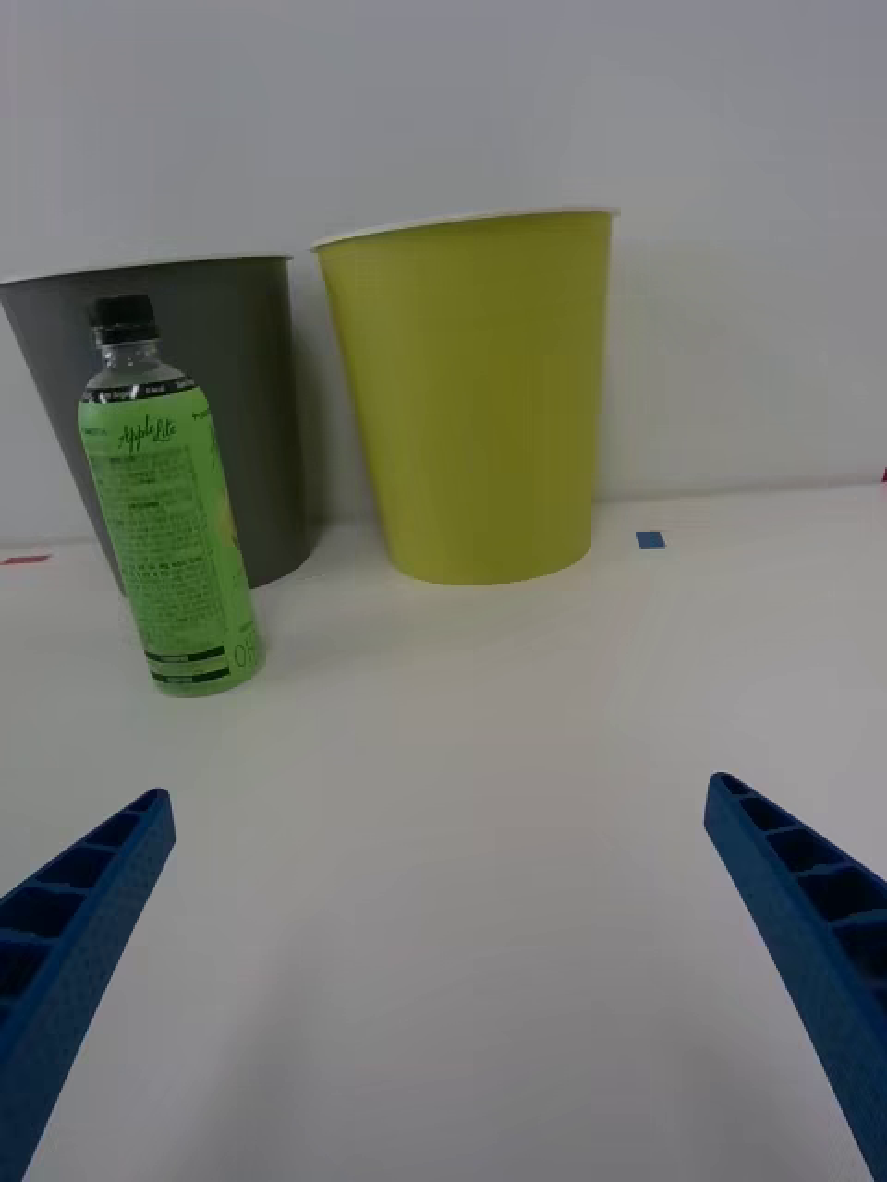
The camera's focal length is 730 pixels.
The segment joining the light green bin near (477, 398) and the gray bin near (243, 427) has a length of 16.7 centimeters.
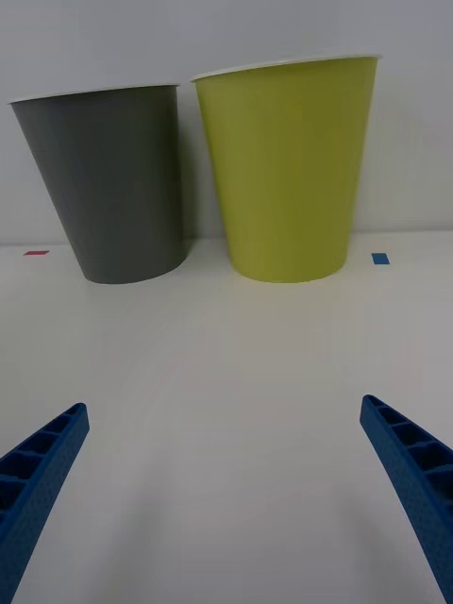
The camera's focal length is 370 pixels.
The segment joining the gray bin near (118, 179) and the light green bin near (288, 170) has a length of 19.1 centimeters.
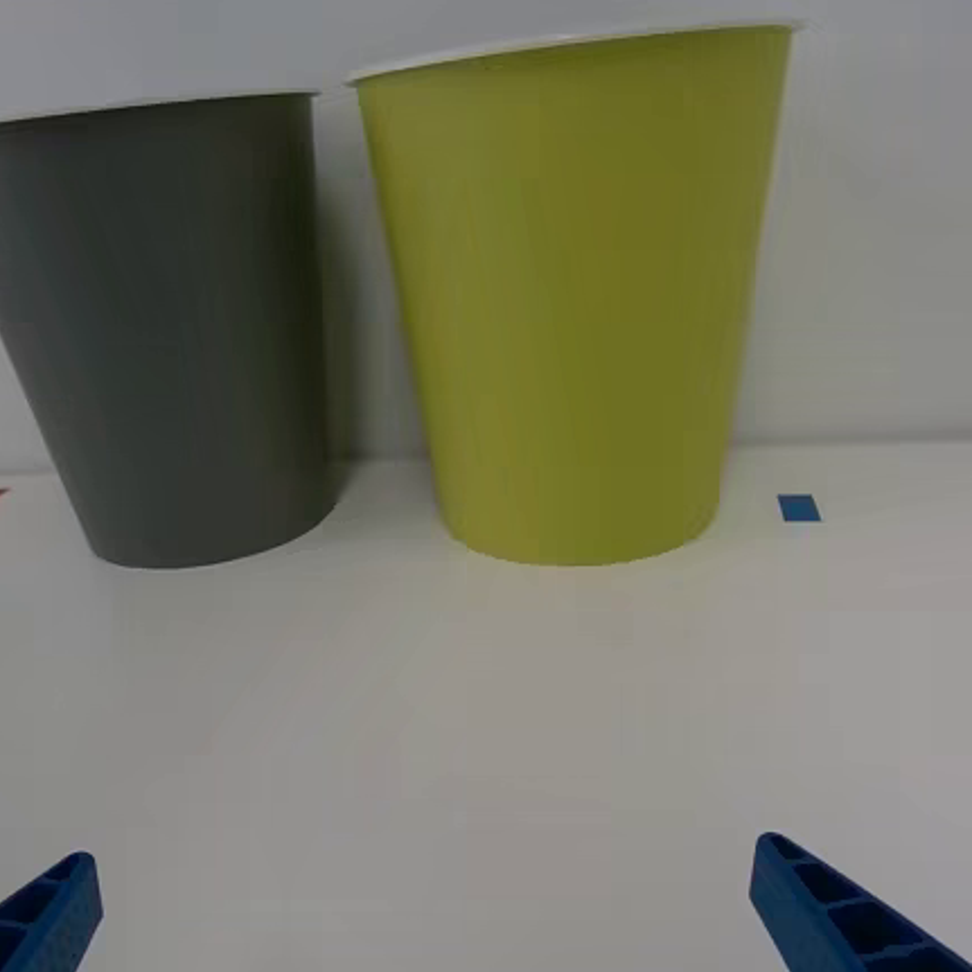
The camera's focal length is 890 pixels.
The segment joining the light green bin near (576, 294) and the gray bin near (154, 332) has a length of 20.0 centimeters.
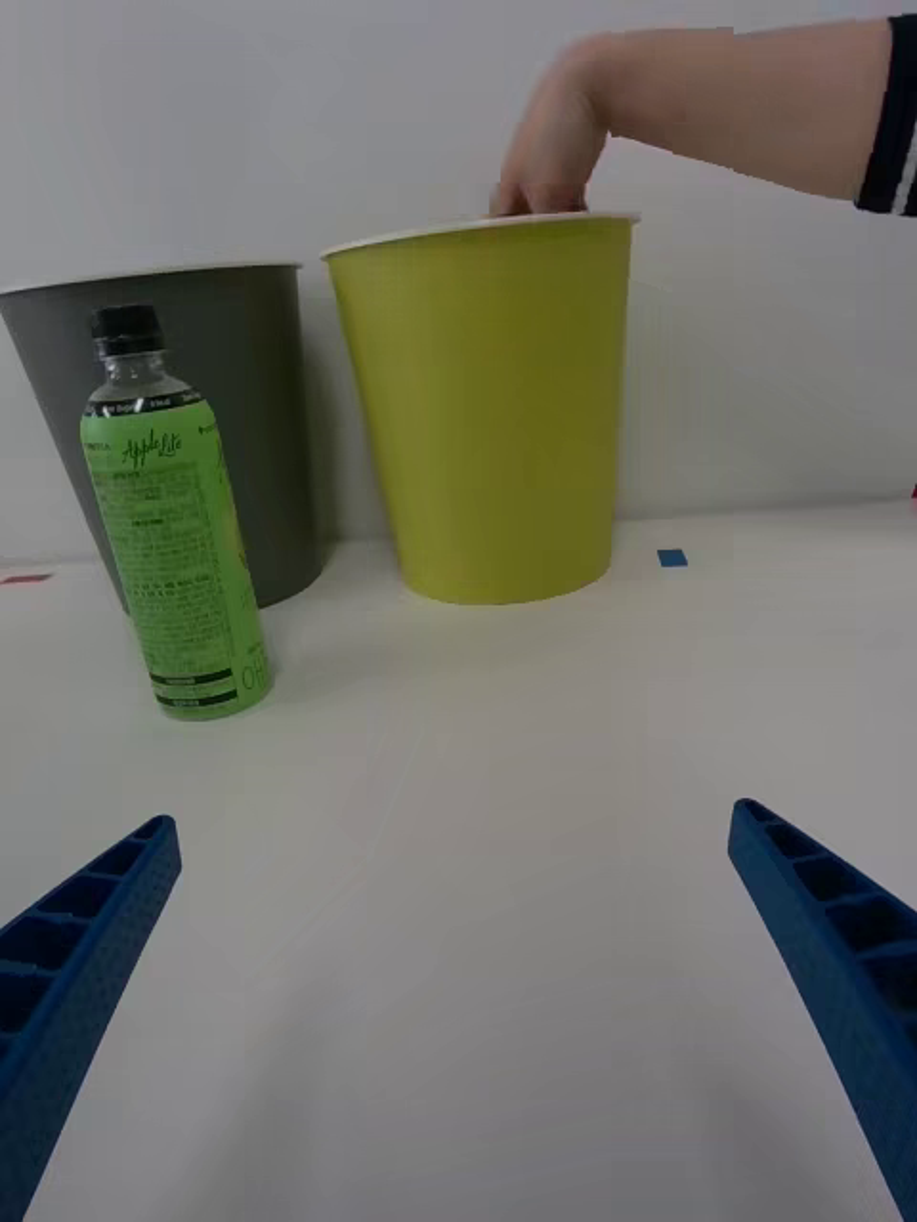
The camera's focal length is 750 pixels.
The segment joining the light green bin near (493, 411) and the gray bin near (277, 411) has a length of 15.9 centimeters.
